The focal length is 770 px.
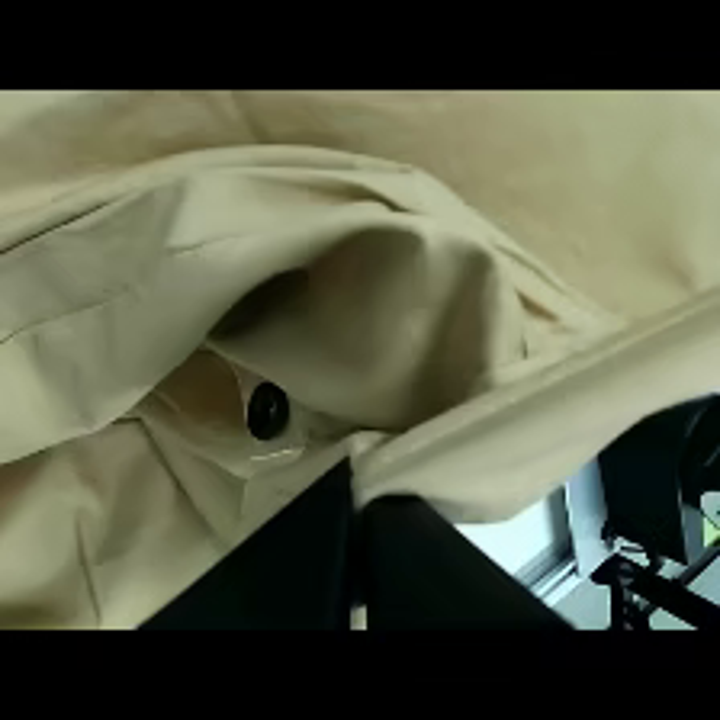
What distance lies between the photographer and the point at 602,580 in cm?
67.5

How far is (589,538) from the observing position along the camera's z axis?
644 millimetres

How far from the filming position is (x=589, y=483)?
62.9 centimetres

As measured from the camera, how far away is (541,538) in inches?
23.95

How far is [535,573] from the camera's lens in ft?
2.013

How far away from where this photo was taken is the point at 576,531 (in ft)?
2.073

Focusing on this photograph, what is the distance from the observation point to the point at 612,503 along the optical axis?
647 millimetres
